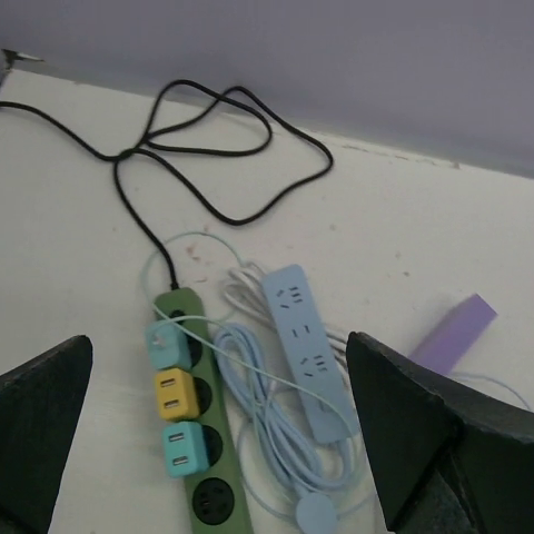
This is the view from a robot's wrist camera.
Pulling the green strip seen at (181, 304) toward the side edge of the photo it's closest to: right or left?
left

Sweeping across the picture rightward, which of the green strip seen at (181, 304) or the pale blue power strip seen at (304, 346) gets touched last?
the pale blue power strip

